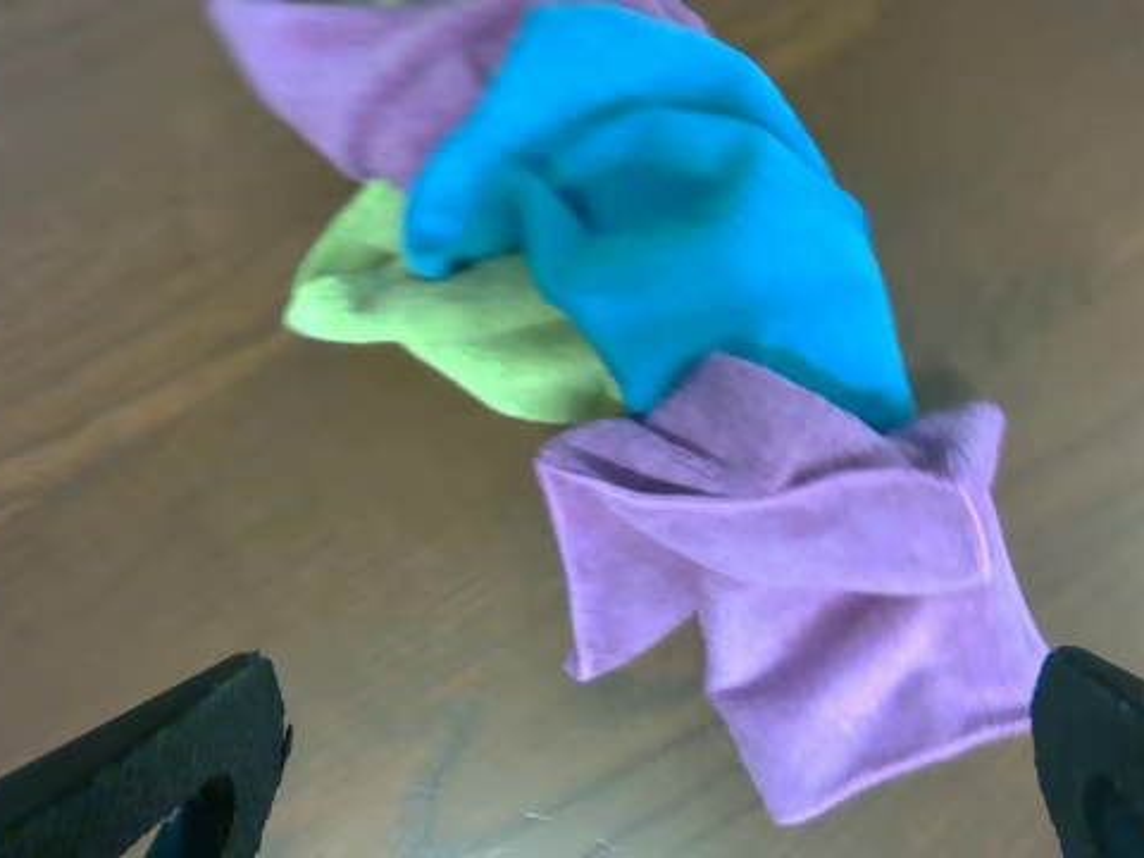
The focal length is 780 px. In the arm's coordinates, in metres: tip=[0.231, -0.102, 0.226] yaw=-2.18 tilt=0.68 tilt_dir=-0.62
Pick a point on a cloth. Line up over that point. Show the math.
Cloth: at (782, 525)
Going straight down, the gripper lands at: (640, 652)
Error right in the picture ≈ 0.050 m
Error up in the picture ≈ 0.044 m
Picture right, in the arm's axes = (cos(yaw), sin(yaw)) = (cos(-2.18), sin(-2.18)) = (-0.572, -0.820)
Picture up, in the arm's axes = (-sin(yaw), cos(yaw)) = (0.820, -0.572)
Move = error right × picture right + error up × picture up = 0.050 × (-0.572, -0.820) + 0.044 × (0.820, -0.572) = (0.007, -0.066) m
Target = tip + move = (0.231, -0.102) + (0.007, -0.066) = (0.238, -0.168) m
Distance to move = √(0.007² + (-0.066)²) = 0.066 m
Already lined up (within 0.02 m)? 0.066 ≥ 0.02, so no
